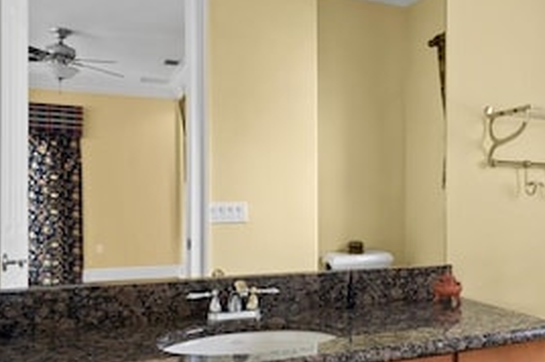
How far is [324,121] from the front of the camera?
6.67 feet

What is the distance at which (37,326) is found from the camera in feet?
5.88

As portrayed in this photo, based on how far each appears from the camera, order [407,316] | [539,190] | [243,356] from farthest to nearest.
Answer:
[539,190] > [407,316] > [243,356]

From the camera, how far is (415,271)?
209 cm

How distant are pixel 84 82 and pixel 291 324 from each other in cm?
90

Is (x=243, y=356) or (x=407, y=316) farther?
(x=407, y=316)

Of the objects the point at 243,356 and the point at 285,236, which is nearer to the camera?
the point at 243,356

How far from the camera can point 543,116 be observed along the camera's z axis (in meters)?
2.24

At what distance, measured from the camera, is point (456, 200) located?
216 centimetres

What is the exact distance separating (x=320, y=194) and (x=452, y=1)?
0.89 metres

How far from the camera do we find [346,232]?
204 cm

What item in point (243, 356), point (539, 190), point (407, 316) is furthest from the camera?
point (539, 190)

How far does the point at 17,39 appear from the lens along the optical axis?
5.96 ft

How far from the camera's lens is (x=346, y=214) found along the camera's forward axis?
6.73 ft

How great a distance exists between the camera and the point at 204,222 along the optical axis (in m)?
1.91

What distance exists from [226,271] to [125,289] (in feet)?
0.93

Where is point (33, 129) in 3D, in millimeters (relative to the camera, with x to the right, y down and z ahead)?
(-612, -137, 1822)

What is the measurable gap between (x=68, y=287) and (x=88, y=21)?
2.44 ft

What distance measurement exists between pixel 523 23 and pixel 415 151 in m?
0.72

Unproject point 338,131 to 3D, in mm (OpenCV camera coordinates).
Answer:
(233, -168, 2048)

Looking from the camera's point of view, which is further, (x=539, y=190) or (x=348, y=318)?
(x=539, y=190)

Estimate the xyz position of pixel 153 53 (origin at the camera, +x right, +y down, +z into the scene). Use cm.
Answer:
(-32, -37, 190)

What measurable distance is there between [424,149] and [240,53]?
711 millimetres
